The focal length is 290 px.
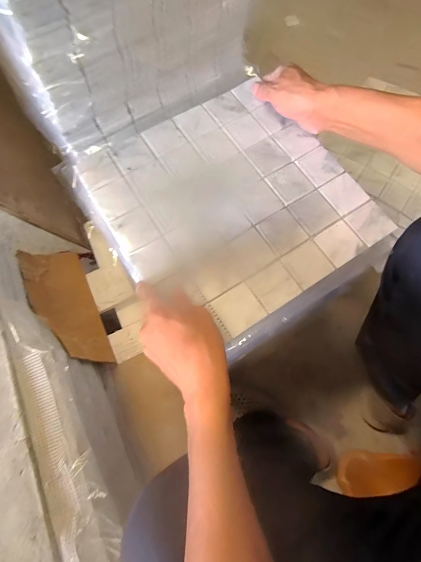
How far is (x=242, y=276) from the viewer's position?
344 mm

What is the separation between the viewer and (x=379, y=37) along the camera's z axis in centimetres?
114.7

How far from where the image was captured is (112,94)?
37.5 centimetres

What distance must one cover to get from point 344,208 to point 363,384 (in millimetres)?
441

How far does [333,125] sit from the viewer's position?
0.353 m

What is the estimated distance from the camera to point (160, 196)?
0.371 metres

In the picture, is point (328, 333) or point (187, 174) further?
point (328, 333)

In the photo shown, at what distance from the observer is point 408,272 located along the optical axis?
369 mm

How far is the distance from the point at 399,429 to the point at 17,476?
65.9 centimetres

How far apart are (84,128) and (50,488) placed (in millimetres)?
445

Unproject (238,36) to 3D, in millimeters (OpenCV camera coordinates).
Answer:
(40, -348, 414)

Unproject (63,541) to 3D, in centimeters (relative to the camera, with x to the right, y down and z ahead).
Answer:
(-15.6, 27.5, 30.8)

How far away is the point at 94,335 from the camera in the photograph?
1.755ft

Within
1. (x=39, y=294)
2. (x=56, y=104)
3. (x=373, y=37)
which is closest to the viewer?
(x=56, y=104)

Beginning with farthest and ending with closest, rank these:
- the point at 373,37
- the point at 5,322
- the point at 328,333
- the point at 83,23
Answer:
the point at 373,37, the point at 328,333, the point at 5,322, the point at 83,23

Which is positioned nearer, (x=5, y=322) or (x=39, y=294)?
(x=5, y=322)

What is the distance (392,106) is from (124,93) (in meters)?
0.321

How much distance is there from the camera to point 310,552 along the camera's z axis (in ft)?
0.872

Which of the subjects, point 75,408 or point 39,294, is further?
point 39,294

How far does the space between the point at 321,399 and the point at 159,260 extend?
0.495 metres

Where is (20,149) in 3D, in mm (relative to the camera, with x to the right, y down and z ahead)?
(-370, -257, 568)

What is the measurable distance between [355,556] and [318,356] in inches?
16.34

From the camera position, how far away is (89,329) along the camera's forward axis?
21.02 inches
